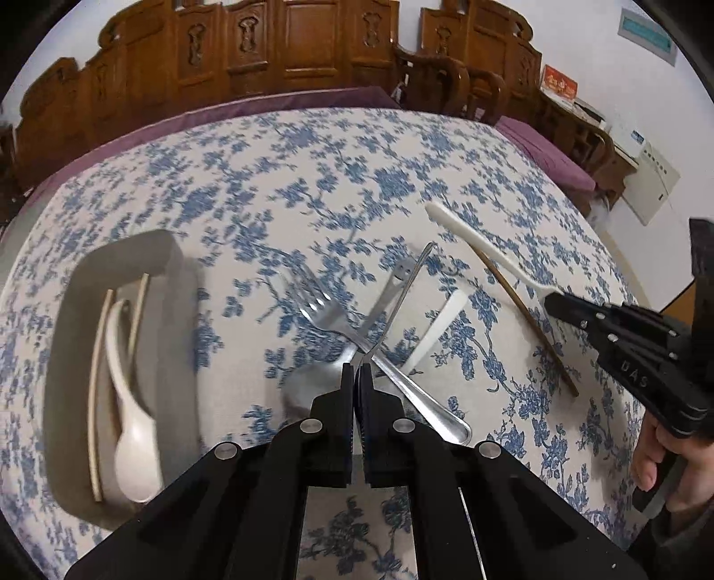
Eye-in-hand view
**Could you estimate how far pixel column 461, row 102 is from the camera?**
506 mm

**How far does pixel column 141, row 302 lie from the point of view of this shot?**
185 mm

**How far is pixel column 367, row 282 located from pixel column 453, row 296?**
71 mm

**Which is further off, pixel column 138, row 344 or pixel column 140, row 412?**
pixel column 138, row 344

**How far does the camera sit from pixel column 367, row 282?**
221 mm

